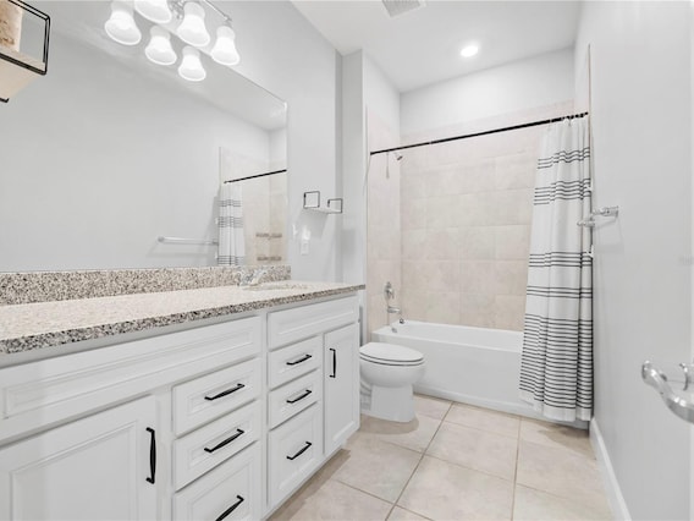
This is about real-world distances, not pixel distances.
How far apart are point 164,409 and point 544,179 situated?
238 cm

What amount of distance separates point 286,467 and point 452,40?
2909mm

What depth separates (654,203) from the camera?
1.01m

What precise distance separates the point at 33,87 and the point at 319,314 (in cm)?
128

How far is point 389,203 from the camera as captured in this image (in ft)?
10.2

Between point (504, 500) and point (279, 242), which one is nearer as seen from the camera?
point (504, 500)

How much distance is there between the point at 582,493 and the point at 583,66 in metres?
2.38

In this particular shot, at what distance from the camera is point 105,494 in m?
0.75

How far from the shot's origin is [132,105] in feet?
4.42

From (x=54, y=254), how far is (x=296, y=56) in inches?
73.0

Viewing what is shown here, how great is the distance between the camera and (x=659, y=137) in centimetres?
98

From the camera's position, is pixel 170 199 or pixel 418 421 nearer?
pixel 170 199

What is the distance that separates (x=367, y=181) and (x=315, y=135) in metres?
0.56

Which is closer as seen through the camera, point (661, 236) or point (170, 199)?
point (661, 236)

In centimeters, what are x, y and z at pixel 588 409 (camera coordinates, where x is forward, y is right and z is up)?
(201, 136, -84)

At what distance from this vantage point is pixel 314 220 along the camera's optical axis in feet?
7.83

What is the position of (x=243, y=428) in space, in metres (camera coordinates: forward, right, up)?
(1.10, -0.34, -0.55)

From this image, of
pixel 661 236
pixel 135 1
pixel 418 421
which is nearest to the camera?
pixel 661 236

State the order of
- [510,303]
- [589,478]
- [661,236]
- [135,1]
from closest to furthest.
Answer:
[661,236], [135,1], [589,478], [510,303]

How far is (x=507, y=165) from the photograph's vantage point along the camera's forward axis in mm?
2906

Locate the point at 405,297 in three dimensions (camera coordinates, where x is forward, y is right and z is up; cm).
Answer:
(330, 55, -36)

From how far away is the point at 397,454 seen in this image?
1837 mm

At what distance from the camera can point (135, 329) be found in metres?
0.80
